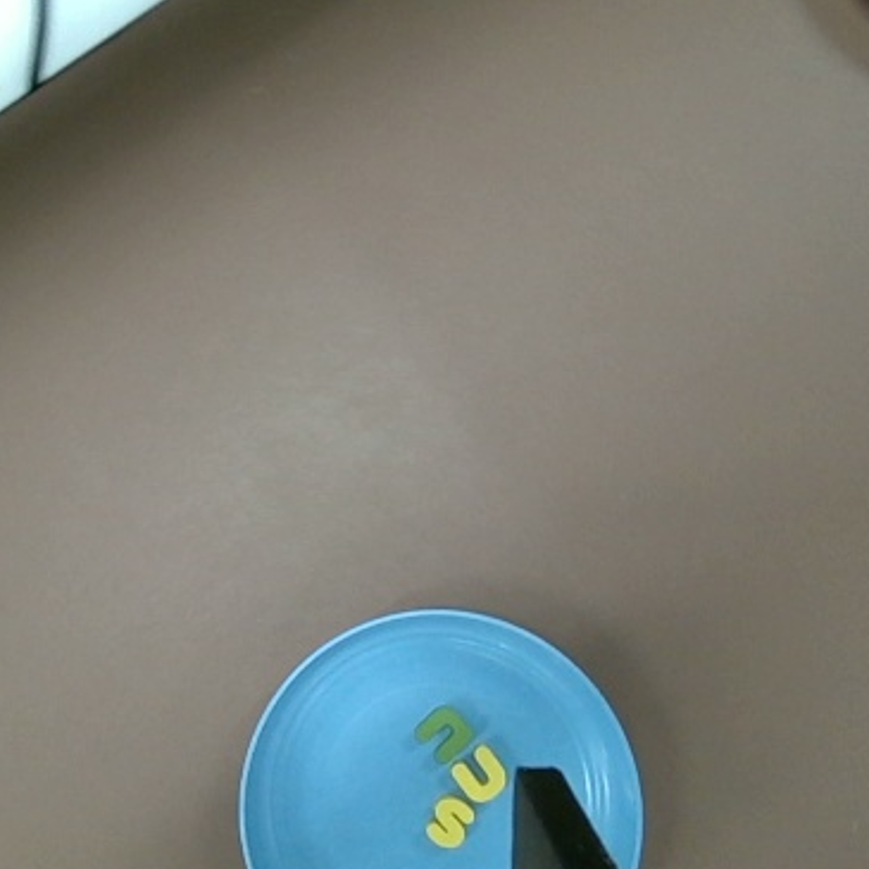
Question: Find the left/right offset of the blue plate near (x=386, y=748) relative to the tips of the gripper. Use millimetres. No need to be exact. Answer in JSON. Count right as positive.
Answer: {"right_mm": 53}

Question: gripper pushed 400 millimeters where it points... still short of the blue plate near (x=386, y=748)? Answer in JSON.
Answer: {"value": false}

